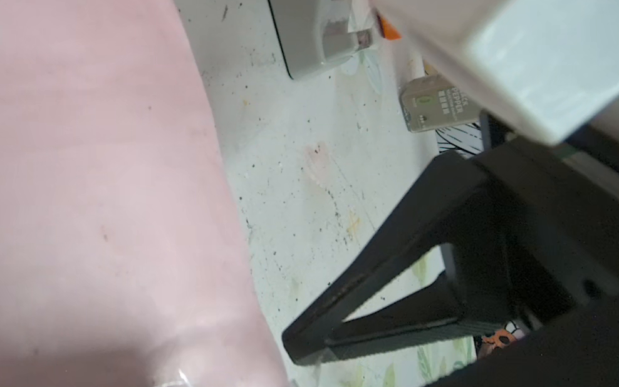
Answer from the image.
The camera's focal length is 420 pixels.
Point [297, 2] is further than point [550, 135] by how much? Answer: Roughly 20 centimetres.
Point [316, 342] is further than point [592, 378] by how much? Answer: Roughly 5 centimetres.
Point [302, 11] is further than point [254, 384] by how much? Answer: Roughly 16 centimetres.
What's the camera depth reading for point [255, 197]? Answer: Depth: 26 centimetres.
